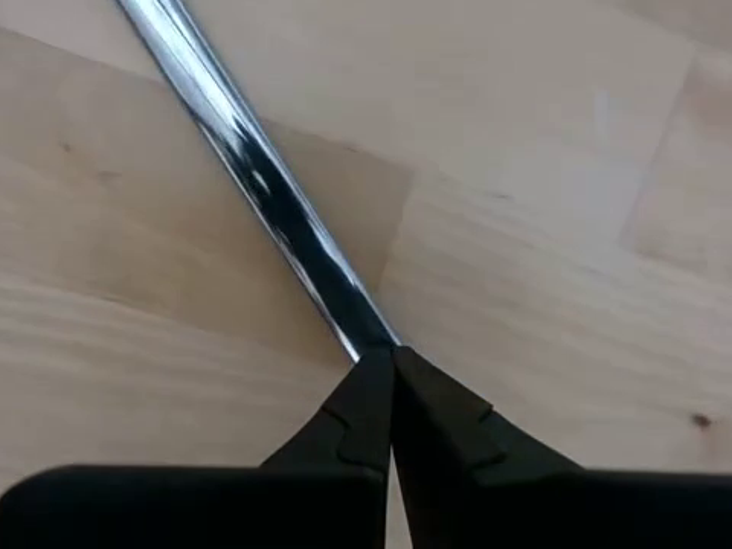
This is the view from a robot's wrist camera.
**distance camera pixel 353,229
1) 6.9 centimetres
2) 10.6 centimetres**
2

**How far away does pixel 31,157 sit from the point where this was shot?
1) 5.0 centimetres
2) 9.4 centimetres
3) 2.7 centimetres**
2

**how far pixel 493,359 from pixel 703,128
1) 7.0 centimetres
2) 3.5 centimetres
3) 4.9 centimetres**
1

**Pixel 353,229 and pixel 598,208: distance?
1) 5.6 centimetres
2) 2.7 centimetres**
1

